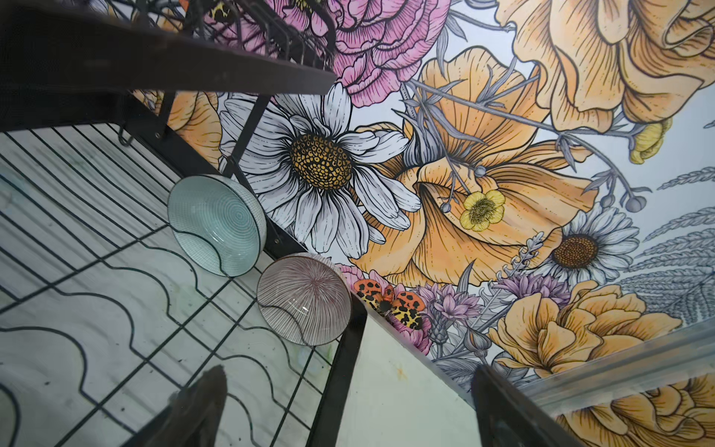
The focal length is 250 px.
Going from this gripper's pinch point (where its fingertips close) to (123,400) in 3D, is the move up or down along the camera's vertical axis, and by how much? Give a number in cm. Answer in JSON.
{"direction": "down", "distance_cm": 6.4}

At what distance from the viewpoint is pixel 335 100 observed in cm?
35.1

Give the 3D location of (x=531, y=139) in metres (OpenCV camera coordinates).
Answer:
(0.230, -0.116, 0.317)

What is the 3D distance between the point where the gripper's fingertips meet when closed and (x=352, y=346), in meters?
0.226

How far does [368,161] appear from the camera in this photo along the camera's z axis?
14.80 inches

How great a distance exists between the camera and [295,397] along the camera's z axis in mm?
263

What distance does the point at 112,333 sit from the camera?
20.4 cm

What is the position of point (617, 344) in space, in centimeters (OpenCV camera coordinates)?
(43.6, 16.2, 40.5)

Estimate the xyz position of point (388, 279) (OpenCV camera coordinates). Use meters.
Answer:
(0.071, 0.074, 0.461)

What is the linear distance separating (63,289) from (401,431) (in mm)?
402

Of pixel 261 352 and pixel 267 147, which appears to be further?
pixel 267 147

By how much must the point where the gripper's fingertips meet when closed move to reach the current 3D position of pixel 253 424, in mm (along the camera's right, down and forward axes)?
(-87, 109, 133)

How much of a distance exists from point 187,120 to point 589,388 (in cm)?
80.1

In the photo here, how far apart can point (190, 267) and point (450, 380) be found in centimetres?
52.0

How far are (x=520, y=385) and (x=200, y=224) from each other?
0.622m

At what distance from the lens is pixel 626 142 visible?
11.69 inches

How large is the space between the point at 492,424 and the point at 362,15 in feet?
1.258

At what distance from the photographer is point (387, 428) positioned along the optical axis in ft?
1.112

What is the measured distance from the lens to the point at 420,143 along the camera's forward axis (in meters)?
0.349

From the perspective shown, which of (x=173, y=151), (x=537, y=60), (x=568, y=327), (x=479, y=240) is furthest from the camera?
(x=568, y=327)

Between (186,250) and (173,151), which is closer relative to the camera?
(186,250)

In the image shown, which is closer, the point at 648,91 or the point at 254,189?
the point at 648,91

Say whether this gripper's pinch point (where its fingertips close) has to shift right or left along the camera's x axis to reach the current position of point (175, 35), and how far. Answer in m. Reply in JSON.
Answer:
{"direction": "left", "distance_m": 0.055}

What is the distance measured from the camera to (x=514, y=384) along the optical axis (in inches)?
19.52

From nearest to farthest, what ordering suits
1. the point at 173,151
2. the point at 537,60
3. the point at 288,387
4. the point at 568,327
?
the point at 288,387, the point at 537,60, the point at 173,151, the point at 568,327

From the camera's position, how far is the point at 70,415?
16.9 cm

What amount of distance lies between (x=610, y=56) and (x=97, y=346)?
55.1 centimetres
